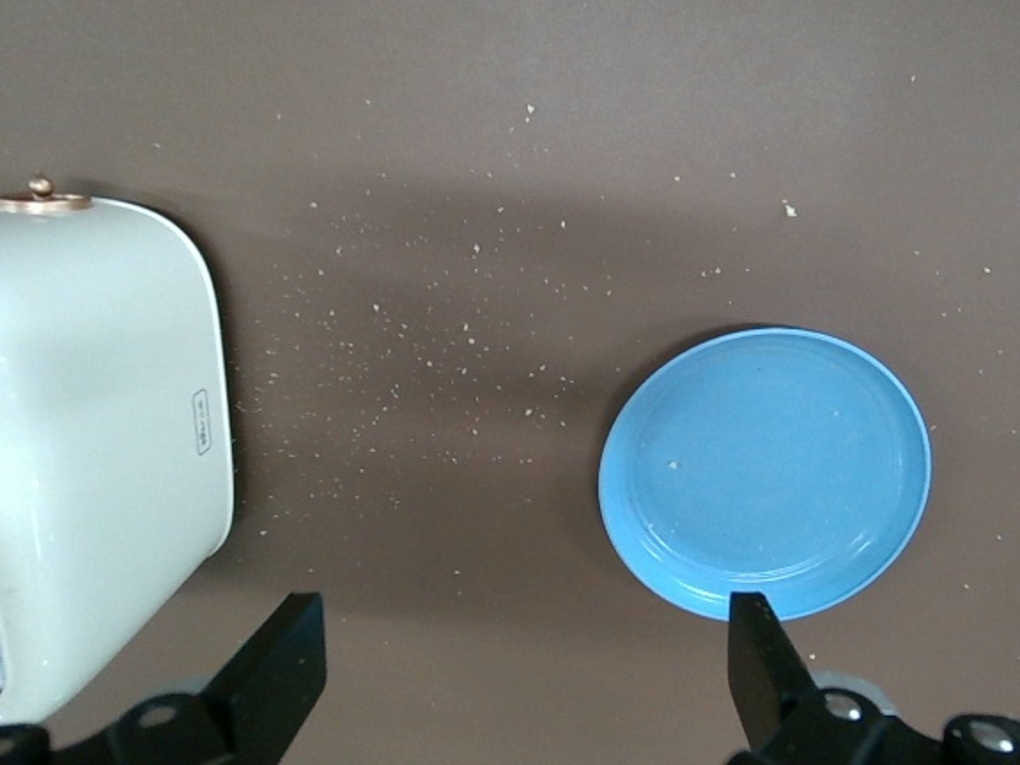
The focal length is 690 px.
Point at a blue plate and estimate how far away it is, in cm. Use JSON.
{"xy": [769, 463], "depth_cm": 42.5}
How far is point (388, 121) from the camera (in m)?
0.37
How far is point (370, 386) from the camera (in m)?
0.42
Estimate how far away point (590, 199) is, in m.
0.39
